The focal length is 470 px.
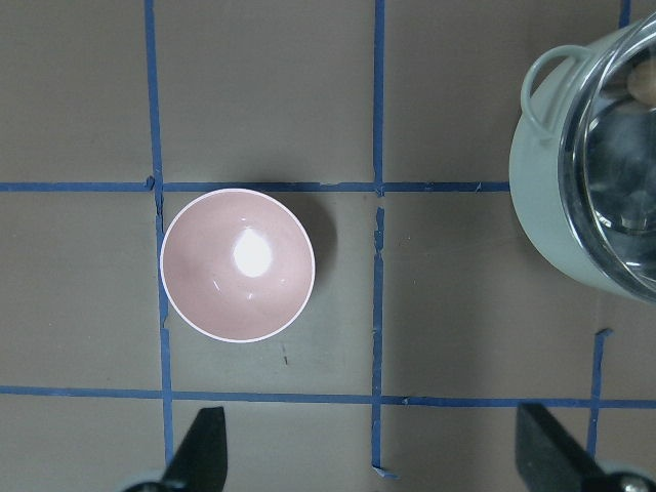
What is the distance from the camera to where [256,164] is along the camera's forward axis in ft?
1.664

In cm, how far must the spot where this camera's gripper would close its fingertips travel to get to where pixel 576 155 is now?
30.4

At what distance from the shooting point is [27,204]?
0.524 m

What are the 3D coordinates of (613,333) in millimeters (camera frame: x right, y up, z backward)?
(304, -96, -511)

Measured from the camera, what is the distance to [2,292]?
0.539 meters

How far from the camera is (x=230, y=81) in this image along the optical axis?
49.7cm

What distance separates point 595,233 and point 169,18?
455 mm

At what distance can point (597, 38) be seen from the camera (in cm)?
47.4

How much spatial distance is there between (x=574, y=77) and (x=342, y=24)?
0.764 feet

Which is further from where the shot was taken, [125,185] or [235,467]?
[235,467]

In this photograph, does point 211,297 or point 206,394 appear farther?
point 206,394

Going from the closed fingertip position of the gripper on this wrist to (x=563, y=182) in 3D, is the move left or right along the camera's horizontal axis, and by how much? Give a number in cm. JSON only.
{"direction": "right", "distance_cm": 16.9}

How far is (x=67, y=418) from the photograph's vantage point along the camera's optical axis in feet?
1.823

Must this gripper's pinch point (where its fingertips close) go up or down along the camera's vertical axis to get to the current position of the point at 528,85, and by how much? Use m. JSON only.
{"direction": "up", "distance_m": 0.184}

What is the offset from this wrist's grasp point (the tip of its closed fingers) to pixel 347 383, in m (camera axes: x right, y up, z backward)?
(0.006, -0.098, -0.373)

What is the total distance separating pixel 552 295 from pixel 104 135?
1.683 ft

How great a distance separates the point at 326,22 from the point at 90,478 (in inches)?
23.07

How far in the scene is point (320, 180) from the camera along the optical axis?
50.6 centimetres

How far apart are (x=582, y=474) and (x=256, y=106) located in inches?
18.06

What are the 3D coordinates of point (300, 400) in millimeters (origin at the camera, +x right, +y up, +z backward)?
(-36, -176, -538)

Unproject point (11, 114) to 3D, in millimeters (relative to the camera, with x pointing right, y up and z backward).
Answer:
(-348, 142, -512)

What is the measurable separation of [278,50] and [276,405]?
38.8 centimetres

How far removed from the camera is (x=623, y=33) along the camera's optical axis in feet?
1.159

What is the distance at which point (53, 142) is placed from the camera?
514 mm

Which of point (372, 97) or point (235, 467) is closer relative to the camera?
point (372, 97)
